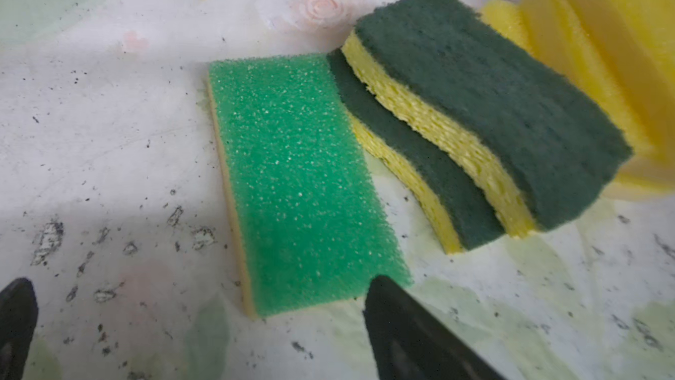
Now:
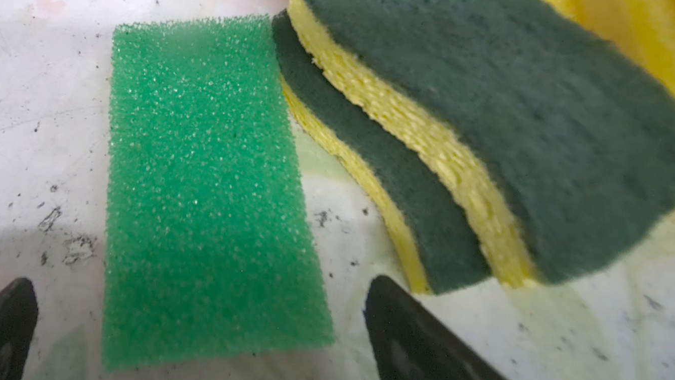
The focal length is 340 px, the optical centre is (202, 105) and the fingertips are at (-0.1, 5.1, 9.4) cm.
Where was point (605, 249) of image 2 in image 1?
[577, 206]
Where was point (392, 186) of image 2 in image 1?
[431, 177]
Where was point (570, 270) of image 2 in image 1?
[558, 220]
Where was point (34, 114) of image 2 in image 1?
[143, 133]
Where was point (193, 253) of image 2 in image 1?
[306, 230]
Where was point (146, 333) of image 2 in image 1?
[286, 288]
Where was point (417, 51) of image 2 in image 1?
[450, 83]
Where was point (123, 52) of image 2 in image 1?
[222, 83]
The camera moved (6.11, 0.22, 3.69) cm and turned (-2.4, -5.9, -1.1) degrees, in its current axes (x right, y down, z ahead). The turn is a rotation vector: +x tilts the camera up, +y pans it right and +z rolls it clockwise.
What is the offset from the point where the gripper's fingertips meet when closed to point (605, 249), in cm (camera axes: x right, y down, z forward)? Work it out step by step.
Same point in image 1: (577, 206)
Lens distortion: small
Corrected for the turn = (577, 206) rotated by (2.4, 5.9, 1.1) degrees = (657, 211)
Disparity in x = 657 - 605 = 52 px
Pixels from centre = 657 - 202 = 455 px
Depth = (focal length * move right - pixels from centre * move ahead) / disparity = (340 * 6.11 - 455 * 3.69) / 52 = (2077.4 - 1678.95) / 52 = 398.45 / 52 = 7.7 cm
Right of the camera ≈ 9.1 cm
Down from the camera ≈ 3.1 cm
Offset = (right, down, depth) - fingertips = (9.1, 3.1, 7.7) - (-0.1, 5.1, 9.4) = (9.2, -2.0, -1.7) cm
Is that point where the fingertips would close? no
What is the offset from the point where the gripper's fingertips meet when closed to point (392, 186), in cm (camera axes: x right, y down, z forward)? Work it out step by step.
Same point in image 1: (431, 177)
Lens distortion: small
Corrected for the turn = (431, 177) rotated by (2.4, 5.9, 1.1) degrees = (482, 172)
Disparity in x = 482 - 392 = 90 px
Pixels from centre = 482 - 202 = 280 px
Depth = (focal length * move right - pixels from centre * move ahead) / disparity = (340 * 6.11 - 280 * 3.69) / 90 = (2077.4 - 1033.2) / 90 = 1044.2 / 90 = 11.6 cm
Right of the camera ≈ 6.4 cm
Down from the camera ≈ 2.6 cm
Offset = (right, down, depth) - fingertips = (6.4, 2.6, 11.6) - (-0.1, 5.1, 9.4) = (6.5, -2.5, 2.2) cm
Is that point where the fingertips would close? no
